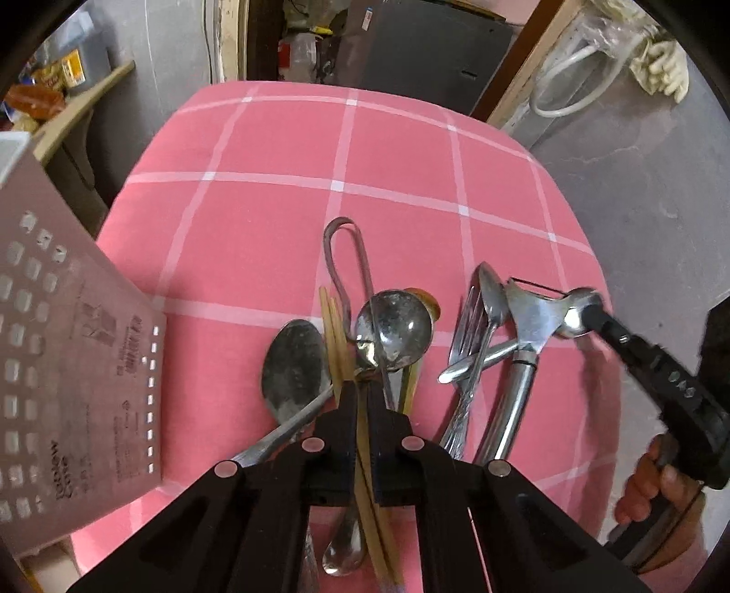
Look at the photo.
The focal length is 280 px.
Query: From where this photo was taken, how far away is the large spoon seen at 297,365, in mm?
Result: 137 mm.
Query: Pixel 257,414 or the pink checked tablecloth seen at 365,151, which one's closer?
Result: Pixel 257,414 is closer to the camera.
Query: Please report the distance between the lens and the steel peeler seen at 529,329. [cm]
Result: About 15.1 cm from the camera.
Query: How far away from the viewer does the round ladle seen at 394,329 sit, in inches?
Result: Estimated at 5.8 in.
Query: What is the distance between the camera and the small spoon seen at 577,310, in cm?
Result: Estimated at 15.1 cm.
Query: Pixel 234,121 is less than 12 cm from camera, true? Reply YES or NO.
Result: NO
